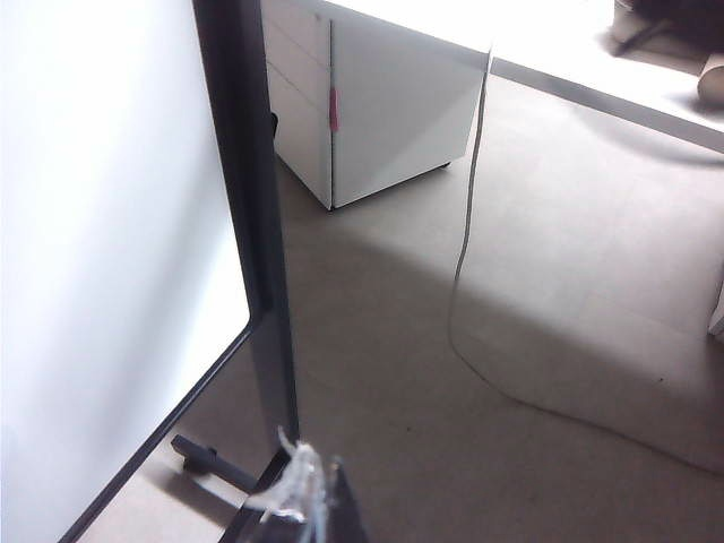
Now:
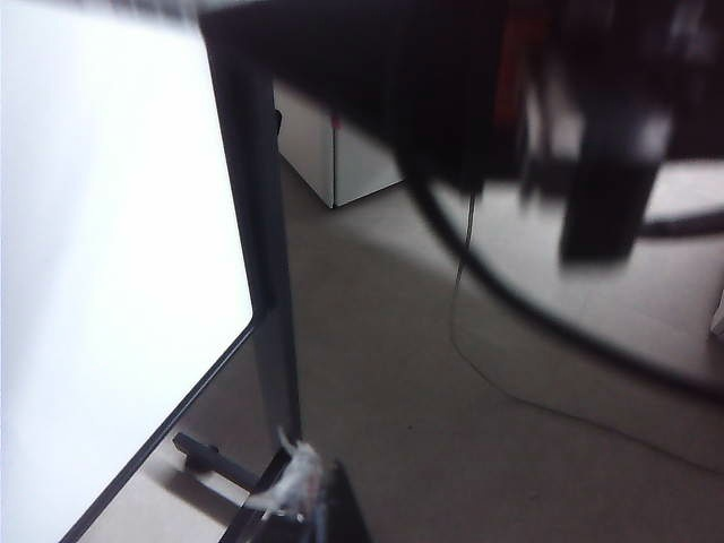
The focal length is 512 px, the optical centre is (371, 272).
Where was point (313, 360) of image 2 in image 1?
[312, 362]
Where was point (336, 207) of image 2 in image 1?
[334, 209]
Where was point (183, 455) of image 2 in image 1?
[181, 457]
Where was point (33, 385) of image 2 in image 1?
[29, 387]
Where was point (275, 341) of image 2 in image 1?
[272, 342]
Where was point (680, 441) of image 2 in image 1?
[679, 442]
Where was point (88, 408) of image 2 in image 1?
[85, 411]
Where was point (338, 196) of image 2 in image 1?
[337, 197]
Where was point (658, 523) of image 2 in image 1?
[657, 523]
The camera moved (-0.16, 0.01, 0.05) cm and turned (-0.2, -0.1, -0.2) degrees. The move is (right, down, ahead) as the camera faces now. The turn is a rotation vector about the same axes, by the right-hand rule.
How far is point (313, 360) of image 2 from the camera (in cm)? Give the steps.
Same point in image 1: (312, 362)
Lens distortion: small
Without the rotation = (312, 362) rotated by (0.2, 0.1, 0.2) degrees = (313, 360)
Shift in x = 313 - 313 = 0 px, too small to triangulate
Depth ≈ 113.1 cm
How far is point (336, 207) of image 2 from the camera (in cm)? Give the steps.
Same point in image 1: (334, 209)
Lens distortion: small
Without the rotation = (334, 209) rotated by (0.2, 0.1, 0.2) degrees = (335, 207)
Shift in x = 335 - 336 = -1 px, too small to triangulate
Depth ≈ 146.8 cm
